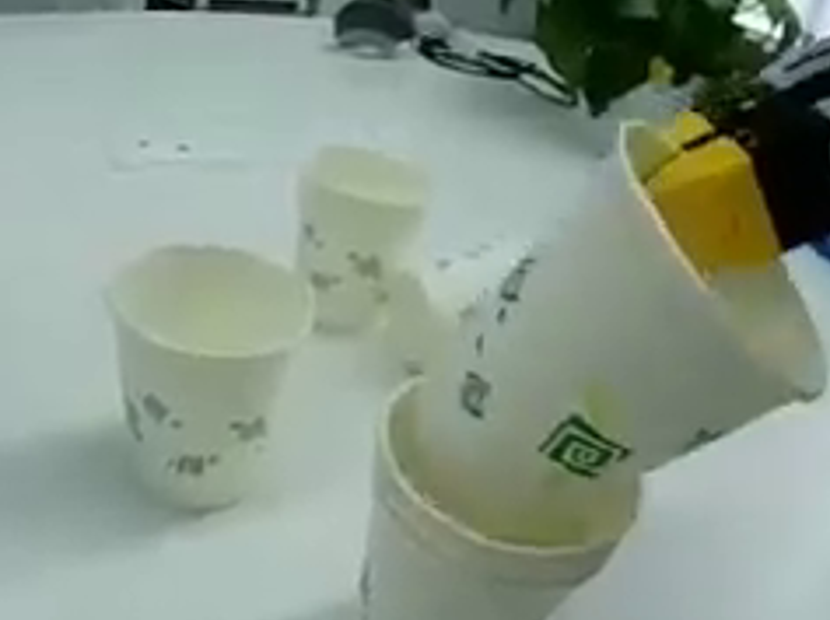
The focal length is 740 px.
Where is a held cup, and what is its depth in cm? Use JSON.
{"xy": [597, 366], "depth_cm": 14.7}
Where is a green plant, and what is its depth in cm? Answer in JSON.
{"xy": [642, 15], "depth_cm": 74.7}
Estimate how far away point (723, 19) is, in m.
0.756
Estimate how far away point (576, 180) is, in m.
0.742
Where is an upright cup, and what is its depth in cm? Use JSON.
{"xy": [457, 565], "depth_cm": 17.9}
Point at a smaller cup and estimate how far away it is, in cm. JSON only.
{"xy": [365, 225], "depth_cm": 36.9}
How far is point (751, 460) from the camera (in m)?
0.386
